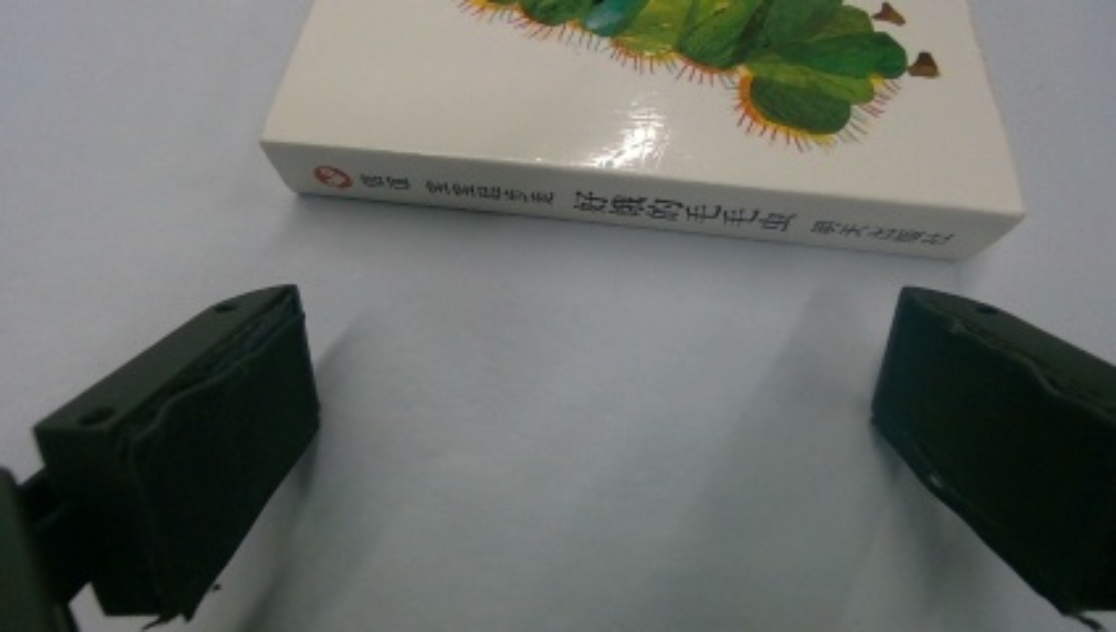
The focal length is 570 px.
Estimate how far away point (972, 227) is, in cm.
10.4
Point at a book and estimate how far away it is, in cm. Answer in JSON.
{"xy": [633, 119], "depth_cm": 10.6}
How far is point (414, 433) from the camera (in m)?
0.097
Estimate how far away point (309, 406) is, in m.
0.094
